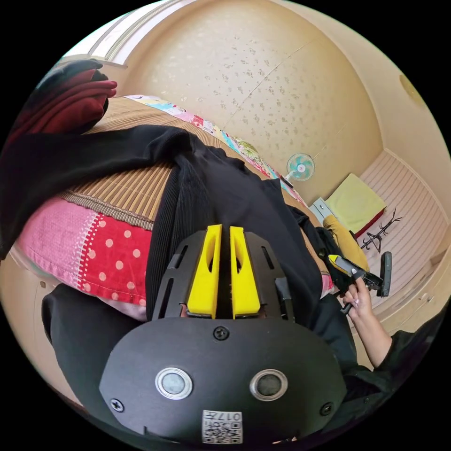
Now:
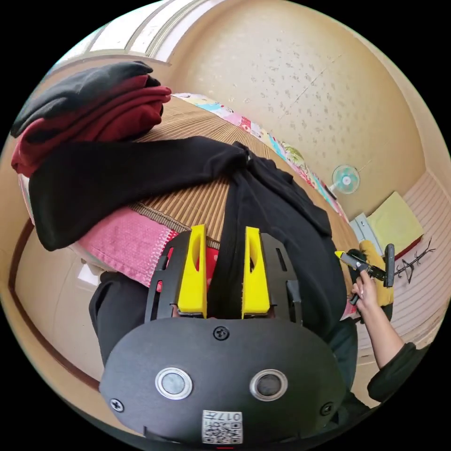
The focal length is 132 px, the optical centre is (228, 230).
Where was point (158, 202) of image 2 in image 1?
[88, 187]
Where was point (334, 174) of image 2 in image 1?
[289, 164]
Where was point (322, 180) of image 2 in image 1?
[277, 171]
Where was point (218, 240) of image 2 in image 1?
[153, 220]
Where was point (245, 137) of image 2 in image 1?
[195, 130]
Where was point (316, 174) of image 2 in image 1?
[271, 165]
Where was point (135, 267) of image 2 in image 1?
[60, 264]
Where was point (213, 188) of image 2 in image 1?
[154, 171]
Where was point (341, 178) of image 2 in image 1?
[295, 166]
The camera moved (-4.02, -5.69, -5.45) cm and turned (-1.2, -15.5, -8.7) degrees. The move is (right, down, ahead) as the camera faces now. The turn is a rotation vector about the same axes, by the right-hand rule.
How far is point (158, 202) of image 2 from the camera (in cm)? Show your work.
Same point in image 1: (88, 187)
Lens distortion: too large to triangulate
Estimated depth ≈ 26.9 cm
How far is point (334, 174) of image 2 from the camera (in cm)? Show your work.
Same point in image 1: (289, 164)
Lens distortion: too large to triangulate
Estimated depth ≈ 177.3 cm
